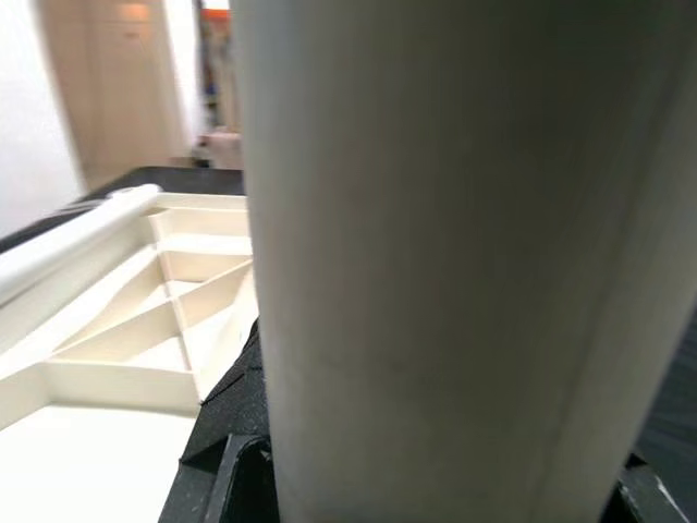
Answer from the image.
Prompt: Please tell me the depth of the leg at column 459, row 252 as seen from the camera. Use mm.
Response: About 46 mm

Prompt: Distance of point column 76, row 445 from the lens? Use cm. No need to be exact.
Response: About 24 cm

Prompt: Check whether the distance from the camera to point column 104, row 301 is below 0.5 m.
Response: Yes

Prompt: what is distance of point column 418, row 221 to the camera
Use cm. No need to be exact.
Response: About 5 cm

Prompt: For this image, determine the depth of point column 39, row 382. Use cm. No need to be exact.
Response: About 27 cm

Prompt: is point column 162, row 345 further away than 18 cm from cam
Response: Yes

